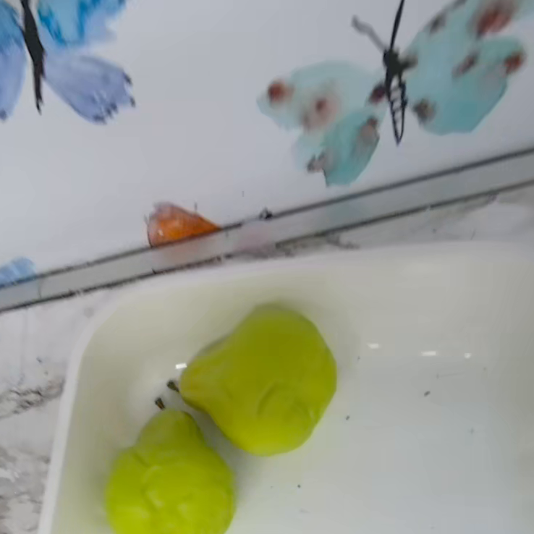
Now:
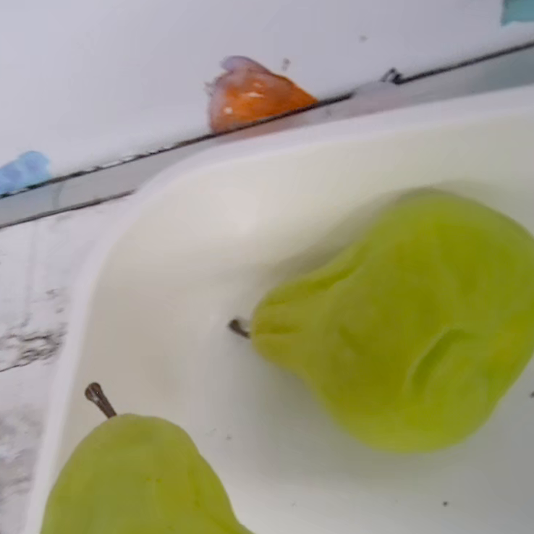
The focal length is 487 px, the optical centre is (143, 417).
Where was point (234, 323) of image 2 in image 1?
[170, 383]
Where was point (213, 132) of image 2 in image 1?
[150, 245]
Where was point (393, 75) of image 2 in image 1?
[266, 213]
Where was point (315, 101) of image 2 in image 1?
[218, 227]
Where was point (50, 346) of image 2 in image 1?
[39, 398]
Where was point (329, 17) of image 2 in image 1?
[219, 183]
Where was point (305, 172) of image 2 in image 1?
[198, 292]
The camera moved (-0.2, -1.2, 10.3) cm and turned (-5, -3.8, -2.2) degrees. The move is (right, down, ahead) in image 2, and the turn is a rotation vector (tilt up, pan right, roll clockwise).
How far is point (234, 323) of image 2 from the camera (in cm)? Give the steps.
In image 1: (170, 383)
Lens distortion: small, but non-square pixels can throw off triangulation
Estimated depth: about 21.8 cm
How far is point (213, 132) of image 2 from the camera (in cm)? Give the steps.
In image 1: (150, 245)
Lens distortion: small, but non-square pixels can throw off triangulation
Estimated depth: about 27.1 cm
